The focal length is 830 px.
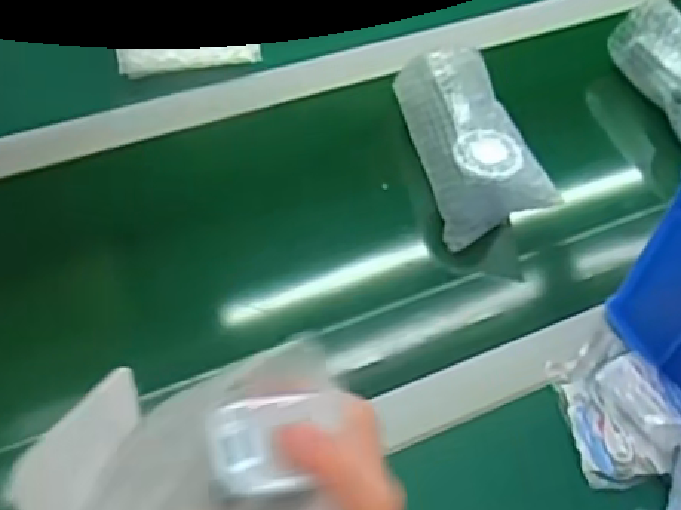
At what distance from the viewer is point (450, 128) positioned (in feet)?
2.26

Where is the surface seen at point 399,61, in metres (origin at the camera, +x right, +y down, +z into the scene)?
(0.054, -0.176, 0.759)

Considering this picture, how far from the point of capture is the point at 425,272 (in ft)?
2.64

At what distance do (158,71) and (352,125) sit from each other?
0.600ft

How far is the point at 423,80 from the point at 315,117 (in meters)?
0.11

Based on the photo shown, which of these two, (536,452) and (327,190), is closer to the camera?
(536,452)

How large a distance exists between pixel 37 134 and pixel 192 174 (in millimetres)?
141

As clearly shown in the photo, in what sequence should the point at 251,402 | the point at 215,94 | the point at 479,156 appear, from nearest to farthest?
the point at 251,402, the point at 479,156, the point at 215,94

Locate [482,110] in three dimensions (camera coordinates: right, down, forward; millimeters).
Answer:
(120, -122, 703)

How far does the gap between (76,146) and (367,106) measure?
265 mm

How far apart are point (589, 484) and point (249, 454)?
15.77 inches

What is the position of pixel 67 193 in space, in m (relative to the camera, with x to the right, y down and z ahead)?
(-0.246, -0.055, 0.743)

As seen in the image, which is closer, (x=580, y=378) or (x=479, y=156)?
(x=580, y=378)

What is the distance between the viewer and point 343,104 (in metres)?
0.77

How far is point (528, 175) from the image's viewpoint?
26.06 inches

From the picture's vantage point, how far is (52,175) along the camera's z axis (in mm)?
734

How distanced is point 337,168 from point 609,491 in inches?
14.61

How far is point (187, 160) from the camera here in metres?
0.78

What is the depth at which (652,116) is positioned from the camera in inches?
32.28

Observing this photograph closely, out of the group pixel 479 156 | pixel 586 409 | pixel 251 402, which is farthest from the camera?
pixel 479 156

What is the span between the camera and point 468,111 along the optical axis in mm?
698

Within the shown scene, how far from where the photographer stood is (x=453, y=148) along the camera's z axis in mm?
677

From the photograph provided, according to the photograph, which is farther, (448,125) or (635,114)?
(635,114)
